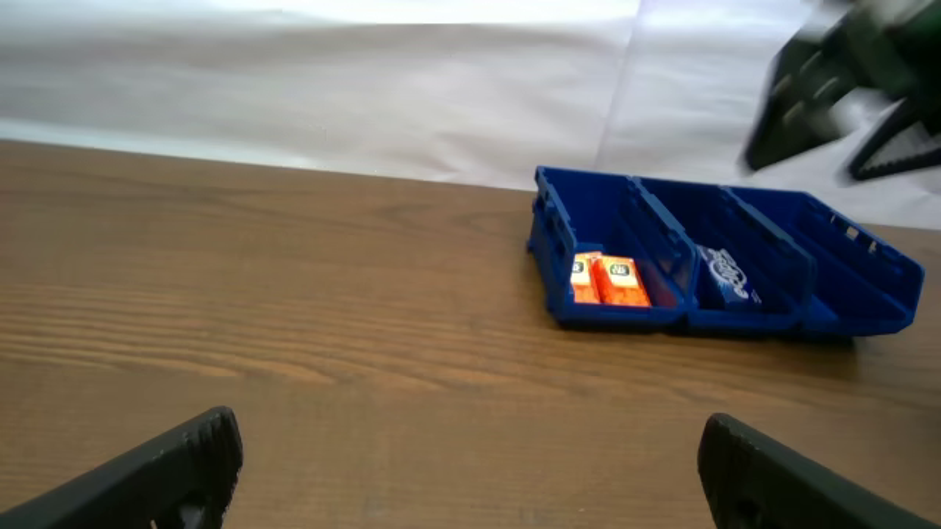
[request] Getting the orange plastic mint box at 622,291 to the blue plastic three-compartment tray at 834,281 means moving it which way on screen, right or left?
[reply] right
[request] For grasp planning: is the width of the orange plastic mint box at 622,291 less than 7.4 cm? True or false?
[reply] true
